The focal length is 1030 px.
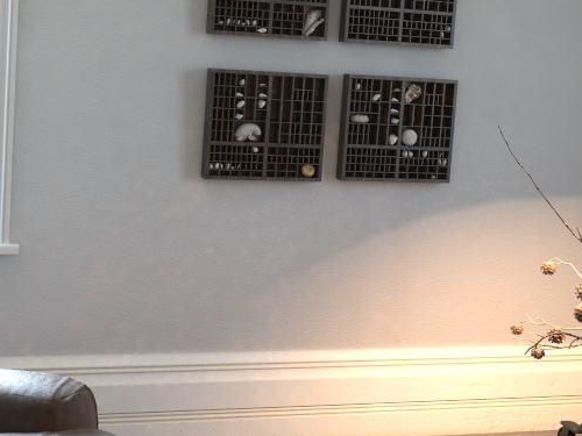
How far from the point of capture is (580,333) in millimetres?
4558

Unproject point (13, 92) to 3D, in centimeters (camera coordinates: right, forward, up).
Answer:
(-98, 358, 44)

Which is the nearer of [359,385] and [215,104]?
[215,104]

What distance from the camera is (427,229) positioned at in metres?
4.25

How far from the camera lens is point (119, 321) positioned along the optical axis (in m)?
3.86

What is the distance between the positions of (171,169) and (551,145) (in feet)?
5.34

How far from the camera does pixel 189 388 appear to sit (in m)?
3.95

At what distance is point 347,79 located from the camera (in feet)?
13.1

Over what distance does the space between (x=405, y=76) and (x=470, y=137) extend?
1.27 ft

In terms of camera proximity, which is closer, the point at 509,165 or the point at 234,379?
the point at 234,379

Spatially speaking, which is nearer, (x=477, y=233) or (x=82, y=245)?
(x=82, y=245)

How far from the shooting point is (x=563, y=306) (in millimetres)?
4513

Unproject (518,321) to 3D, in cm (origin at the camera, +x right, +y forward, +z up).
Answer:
(95, 445, -43)

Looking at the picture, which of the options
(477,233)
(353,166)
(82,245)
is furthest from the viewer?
(477,233)

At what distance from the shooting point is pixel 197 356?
3.97 m

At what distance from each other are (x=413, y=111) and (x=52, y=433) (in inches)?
79.5

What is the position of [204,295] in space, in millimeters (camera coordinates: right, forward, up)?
(-332, 3961, -296)

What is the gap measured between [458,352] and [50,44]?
2067mm

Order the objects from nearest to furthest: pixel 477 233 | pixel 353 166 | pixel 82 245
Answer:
pixel 82 245 → pixel 353 166 → pixel 477 233

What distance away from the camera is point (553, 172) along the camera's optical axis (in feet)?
14.5

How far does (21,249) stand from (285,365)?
1124 millimetres

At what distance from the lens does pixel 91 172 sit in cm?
375

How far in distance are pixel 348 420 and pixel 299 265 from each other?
652 millimetres
